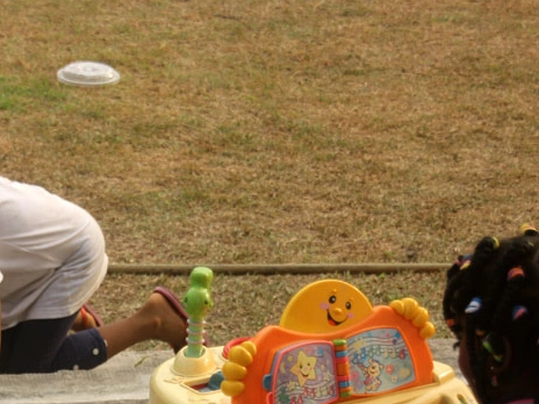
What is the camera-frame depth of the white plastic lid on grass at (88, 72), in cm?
770.7
